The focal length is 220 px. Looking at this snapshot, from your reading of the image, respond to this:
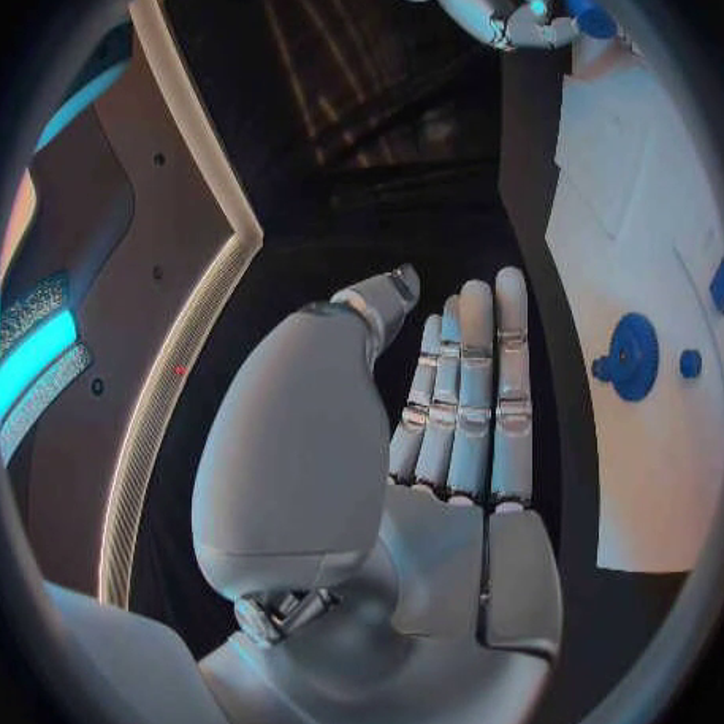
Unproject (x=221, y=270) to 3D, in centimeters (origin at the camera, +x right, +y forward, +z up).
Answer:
(-99.2, 125.6, 51.0)

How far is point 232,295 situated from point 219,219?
0.446 m

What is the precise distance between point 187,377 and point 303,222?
3.924 feet

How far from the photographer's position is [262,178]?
116.8 centimetres

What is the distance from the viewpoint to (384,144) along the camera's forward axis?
0.920 metres

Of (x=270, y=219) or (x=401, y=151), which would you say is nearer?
(x=401, y=151)

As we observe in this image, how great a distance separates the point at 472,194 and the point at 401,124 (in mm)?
468

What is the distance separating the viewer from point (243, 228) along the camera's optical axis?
4.188 ft

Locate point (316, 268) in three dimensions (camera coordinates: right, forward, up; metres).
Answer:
(-0.239, 1.048, 0.386)

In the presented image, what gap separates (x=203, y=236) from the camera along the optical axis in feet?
3.650

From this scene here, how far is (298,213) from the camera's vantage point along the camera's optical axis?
133.2cm

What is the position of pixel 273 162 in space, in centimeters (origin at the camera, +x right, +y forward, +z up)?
(-59.4, 110.0, 104.9)

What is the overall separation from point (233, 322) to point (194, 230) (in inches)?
23.37

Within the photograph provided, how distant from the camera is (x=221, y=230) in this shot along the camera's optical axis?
3.892ft

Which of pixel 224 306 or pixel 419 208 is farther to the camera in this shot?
pixel 224 306

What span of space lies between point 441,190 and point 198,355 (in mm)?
1730

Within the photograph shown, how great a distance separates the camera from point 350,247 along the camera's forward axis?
3.297ft

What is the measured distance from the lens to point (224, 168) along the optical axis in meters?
1.029

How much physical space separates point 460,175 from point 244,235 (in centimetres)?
142.6

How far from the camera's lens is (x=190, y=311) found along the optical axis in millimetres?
1172
